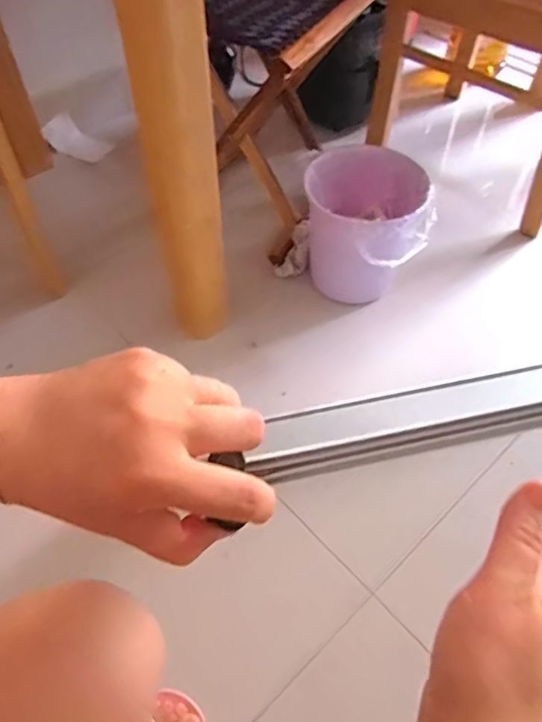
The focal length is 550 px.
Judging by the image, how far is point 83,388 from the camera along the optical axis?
0.230 meters

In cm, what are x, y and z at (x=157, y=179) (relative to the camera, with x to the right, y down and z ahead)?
(-15.1, -24.3, 73.7)

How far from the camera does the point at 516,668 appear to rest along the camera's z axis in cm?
20.9

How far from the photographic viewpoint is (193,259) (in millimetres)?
832

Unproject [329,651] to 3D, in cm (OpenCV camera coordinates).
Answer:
(7.6, 37.7, 71.5)

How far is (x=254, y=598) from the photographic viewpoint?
0.755m

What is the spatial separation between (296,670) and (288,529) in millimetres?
177

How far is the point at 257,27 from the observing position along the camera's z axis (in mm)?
881

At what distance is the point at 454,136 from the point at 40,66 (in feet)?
3.443

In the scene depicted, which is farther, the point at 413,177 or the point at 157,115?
the point at 413,177

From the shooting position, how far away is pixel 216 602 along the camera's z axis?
75.0 centimetres

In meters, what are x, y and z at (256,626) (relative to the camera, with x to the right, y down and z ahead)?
(-0.019, 0.356, 0.737)

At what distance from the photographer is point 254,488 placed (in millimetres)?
221

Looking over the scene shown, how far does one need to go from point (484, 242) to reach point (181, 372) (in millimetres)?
1051

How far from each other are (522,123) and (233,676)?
1.453 meters

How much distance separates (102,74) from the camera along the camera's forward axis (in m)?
1.291

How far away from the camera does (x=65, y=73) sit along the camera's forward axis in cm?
125.8

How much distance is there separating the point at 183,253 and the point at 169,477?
64.9 cm

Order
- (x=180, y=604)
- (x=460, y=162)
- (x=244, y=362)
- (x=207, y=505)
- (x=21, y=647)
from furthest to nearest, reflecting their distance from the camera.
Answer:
(x=460, y=162), (x=244, y=362), (x=180, y=604), (x=21, y=647), (x=207, y=505)

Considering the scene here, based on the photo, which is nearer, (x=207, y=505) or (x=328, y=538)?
(x=207, y=505)

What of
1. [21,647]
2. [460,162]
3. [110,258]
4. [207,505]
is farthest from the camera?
[460,162]

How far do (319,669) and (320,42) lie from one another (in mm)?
893

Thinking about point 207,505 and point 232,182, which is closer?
point 207,505
